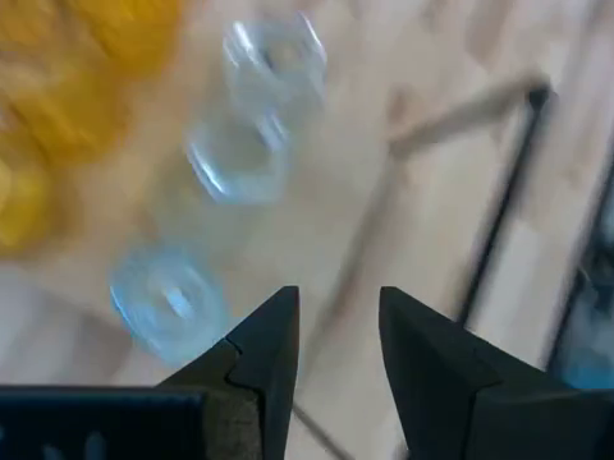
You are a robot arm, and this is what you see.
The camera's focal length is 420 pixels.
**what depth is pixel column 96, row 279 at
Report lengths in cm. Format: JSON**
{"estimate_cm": 25}

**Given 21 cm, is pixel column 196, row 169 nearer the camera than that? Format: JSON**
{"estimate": false}

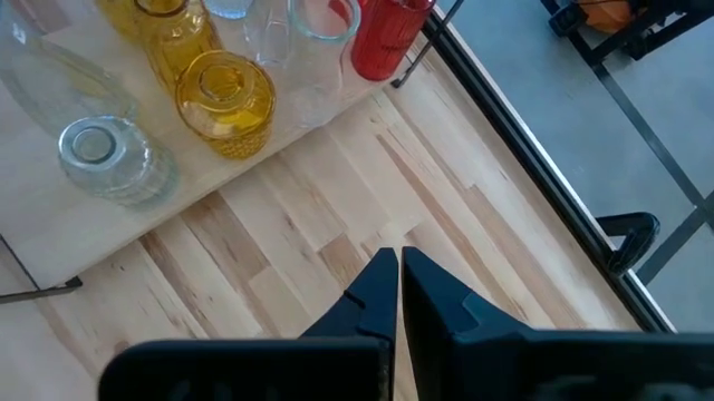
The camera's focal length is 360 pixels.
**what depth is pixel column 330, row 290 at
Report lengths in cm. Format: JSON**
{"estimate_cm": 39}

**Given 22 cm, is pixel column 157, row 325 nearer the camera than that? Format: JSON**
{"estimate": false}

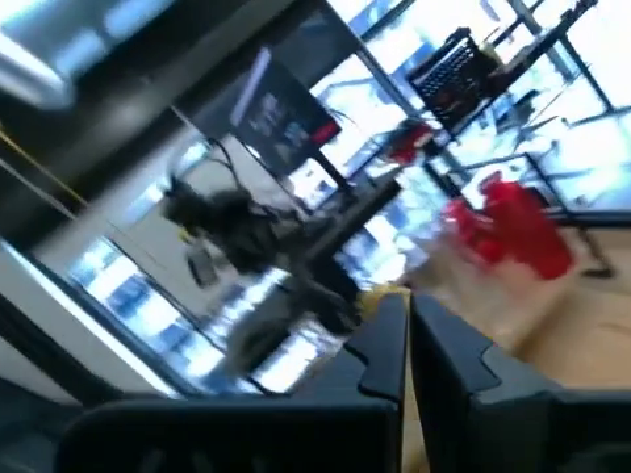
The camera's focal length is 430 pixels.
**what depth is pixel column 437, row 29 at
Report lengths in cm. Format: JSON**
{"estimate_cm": 351}

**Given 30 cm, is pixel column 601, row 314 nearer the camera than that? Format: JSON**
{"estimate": false}

